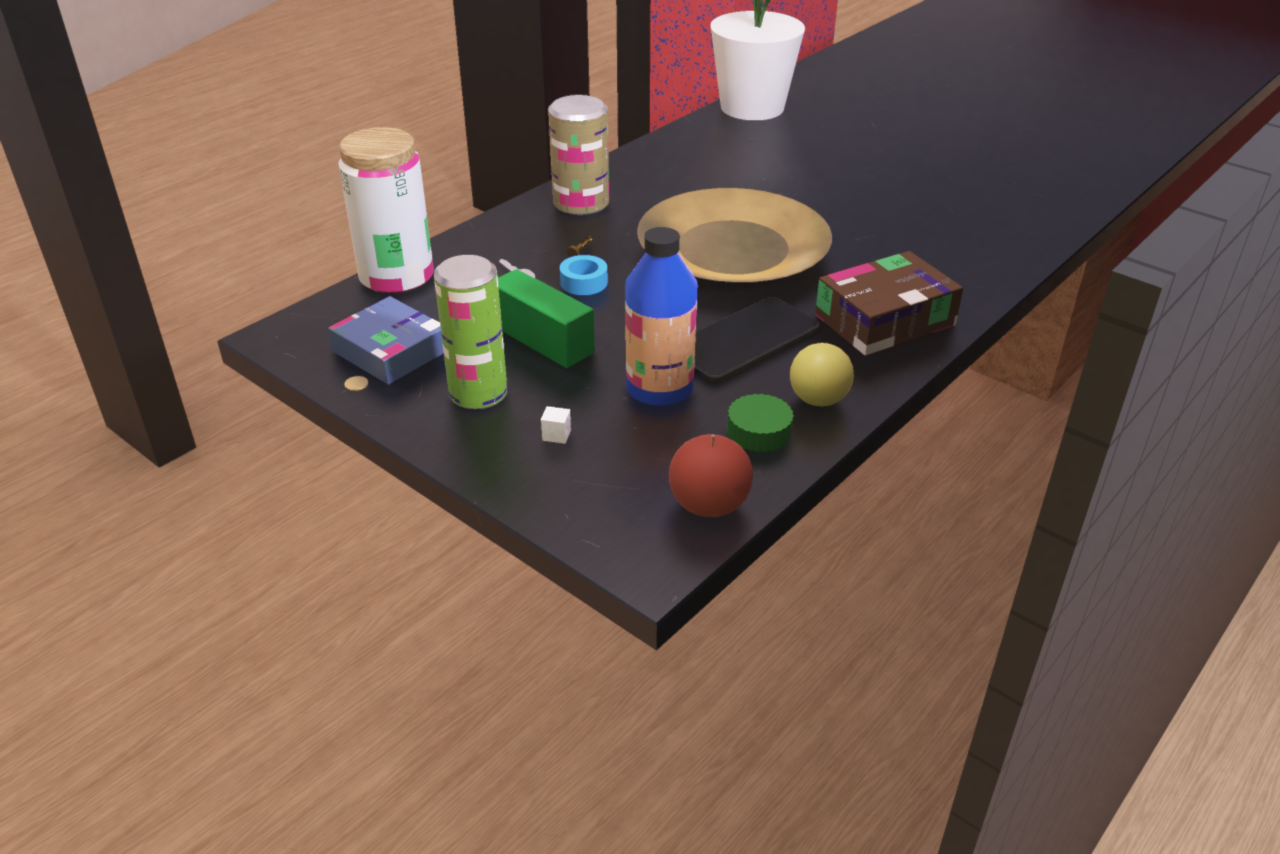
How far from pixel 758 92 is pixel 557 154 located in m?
0.365

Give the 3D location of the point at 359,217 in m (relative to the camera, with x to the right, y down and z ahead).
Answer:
(-0.279, -0.208, 1.122)

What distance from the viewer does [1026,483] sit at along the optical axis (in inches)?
90.26

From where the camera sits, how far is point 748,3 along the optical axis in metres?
2.401

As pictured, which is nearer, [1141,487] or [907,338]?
[1141,487]

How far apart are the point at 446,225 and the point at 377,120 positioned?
792 mm

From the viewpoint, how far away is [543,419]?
972mm

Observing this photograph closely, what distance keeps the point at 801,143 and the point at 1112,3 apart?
819 millimetres

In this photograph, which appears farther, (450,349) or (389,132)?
(389,132)

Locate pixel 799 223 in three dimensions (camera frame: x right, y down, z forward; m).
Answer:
(0.180, -0.229, 1.271)

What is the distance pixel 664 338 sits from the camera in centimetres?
98.1

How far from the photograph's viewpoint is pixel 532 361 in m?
1.080

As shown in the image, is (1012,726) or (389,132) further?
(389,132)

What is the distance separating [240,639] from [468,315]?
4.076 ft

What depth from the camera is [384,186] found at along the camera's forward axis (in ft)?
3.598

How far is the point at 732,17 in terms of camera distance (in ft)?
4.993

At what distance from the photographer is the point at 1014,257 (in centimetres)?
123.8

